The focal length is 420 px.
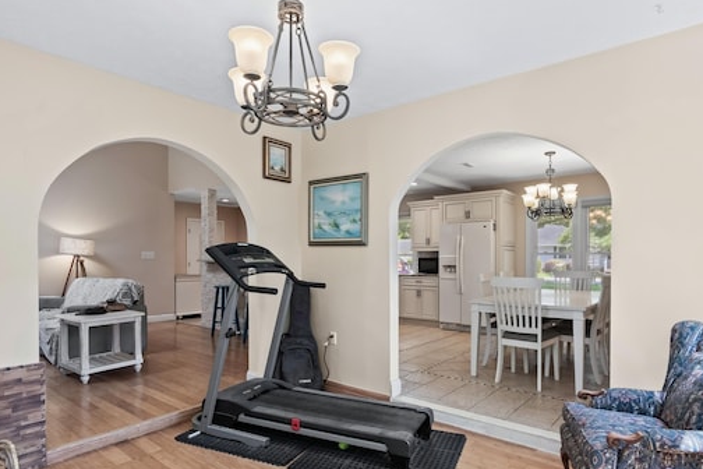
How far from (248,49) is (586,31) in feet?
6.27

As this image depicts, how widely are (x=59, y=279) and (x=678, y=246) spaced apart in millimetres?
7560

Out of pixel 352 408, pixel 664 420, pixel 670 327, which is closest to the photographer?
pixel 664 420

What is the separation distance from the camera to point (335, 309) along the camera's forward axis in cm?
394

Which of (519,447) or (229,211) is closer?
(519,447)

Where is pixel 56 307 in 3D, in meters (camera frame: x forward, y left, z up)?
(5.57, 3.91, -0.99)

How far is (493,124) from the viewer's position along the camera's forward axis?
3046 mm

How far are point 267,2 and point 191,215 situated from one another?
7286 millimetres

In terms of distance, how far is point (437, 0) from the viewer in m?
2.12

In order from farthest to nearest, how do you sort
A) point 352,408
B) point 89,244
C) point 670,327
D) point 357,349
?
point 89,244 > point 357,349 > point 352,408 > point 670,327

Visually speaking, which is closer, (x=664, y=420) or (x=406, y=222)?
(x=664, y=420)

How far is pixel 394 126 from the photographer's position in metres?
3.61

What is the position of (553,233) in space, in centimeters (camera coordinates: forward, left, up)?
(672, -331, 0)

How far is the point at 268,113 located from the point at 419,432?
2151 mm

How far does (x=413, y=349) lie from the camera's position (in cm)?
531

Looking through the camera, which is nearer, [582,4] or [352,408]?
[582,4]

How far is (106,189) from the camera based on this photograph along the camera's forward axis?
22.8ft

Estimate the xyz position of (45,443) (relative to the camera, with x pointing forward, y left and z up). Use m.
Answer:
(2.50, 1.86, -1.27)

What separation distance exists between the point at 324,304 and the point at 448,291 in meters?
3.44

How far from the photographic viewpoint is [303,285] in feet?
11.2

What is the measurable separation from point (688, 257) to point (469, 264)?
4.39m

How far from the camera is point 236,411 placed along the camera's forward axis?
9.60 ft

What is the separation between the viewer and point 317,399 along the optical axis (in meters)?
3.01
